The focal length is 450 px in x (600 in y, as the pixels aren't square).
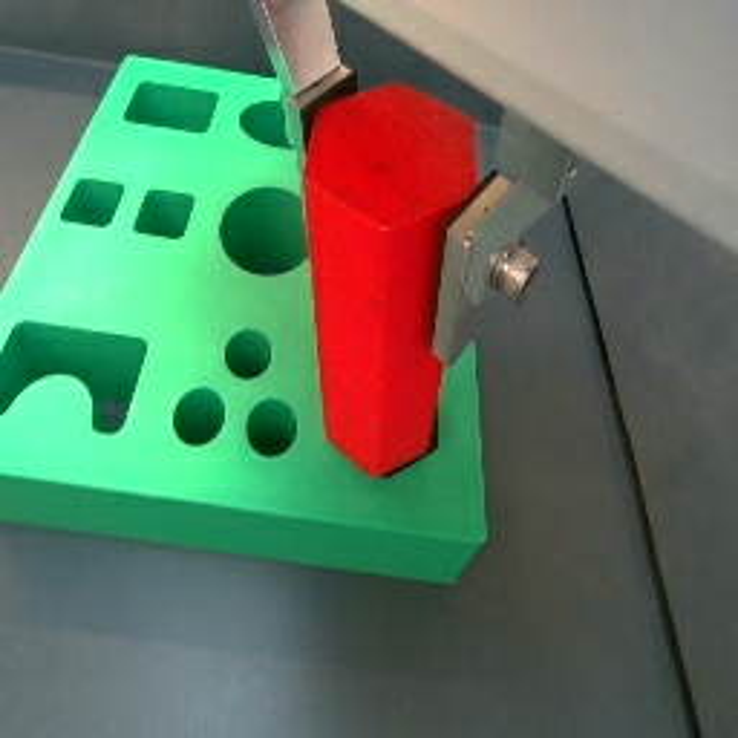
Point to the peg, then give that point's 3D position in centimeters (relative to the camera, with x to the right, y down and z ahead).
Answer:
[376,304], at (0.4, -1.3, 12.5)

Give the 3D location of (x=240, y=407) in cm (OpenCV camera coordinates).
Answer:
(-5.3, 1.3, 19.7)

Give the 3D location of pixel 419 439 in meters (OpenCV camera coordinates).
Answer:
(0.023, 0.021, 0.179)

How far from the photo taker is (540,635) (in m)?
0.216

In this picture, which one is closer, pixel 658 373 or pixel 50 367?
pixel 50 367

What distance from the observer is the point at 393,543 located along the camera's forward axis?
0.190m

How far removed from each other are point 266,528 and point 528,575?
0.135 m

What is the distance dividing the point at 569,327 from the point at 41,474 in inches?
11.92

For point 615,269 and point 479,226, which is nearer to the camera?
point 479,226

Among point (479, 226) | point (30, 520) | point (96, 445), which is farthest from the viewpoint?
point (30, 520)

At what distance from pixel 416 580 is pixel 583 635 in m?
0.084

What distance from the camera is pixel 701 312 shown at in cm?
25.5

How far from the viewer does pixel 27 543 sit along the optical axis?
209 millimetres

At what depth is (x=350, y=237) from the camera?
0.118 m

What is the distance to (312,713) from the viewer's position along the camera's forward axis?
19.2cm

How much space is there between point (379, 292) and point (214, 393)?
0.353ft

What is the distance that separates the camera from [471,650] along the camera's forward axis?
0.691 feet

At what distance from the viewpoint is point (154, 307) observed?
21.6 cm
